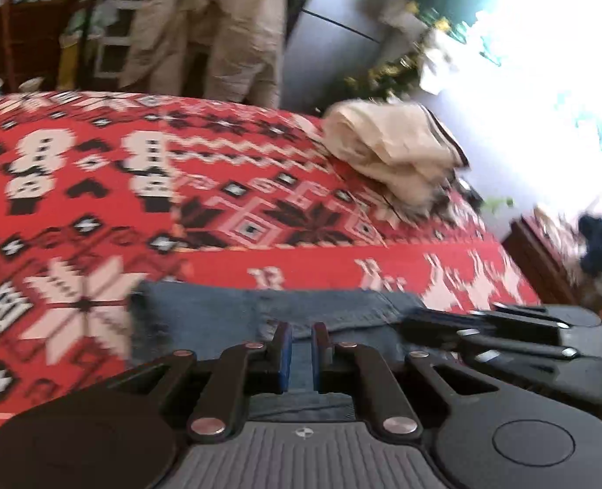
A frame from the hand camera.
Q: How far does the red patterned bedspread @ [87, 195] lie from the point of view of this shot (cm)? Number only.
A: 24.3
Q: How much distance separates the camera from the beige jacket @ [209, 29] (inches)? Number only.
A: 34.1
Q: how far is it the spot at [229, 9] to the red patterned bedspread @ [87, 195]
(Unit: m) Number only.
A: 0.854
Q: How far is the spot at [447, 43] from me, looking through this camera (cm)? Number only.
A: 109.9
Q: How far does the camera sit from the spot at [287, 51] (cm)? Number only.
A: 138.7
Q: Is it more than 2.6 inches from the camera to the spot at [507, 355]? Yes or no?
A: Yes
